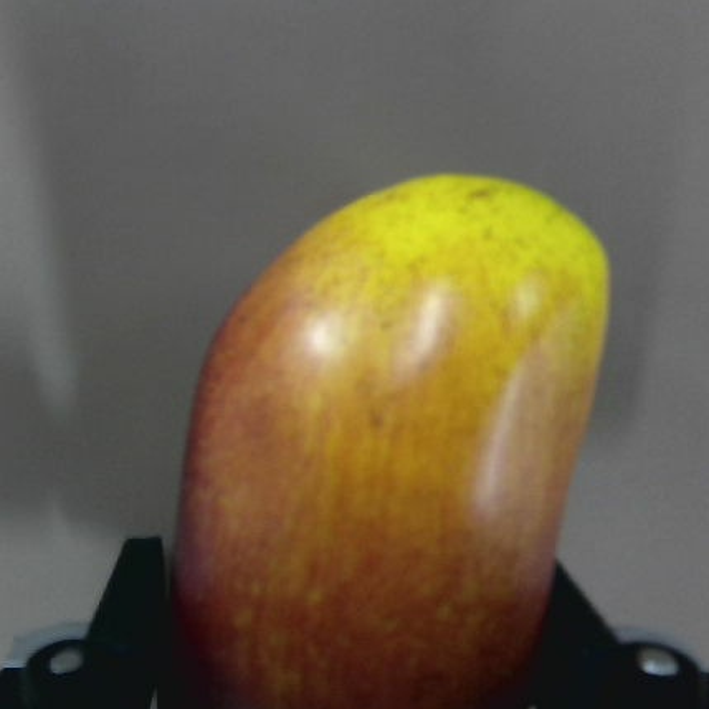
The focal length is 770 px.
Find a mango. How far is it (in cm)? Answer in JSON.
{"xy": [384, 460], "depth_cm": 11.1}
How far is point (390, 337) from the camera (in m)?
0.111
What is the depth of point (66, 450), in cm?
16.2
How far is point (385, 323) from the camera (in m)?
0.112
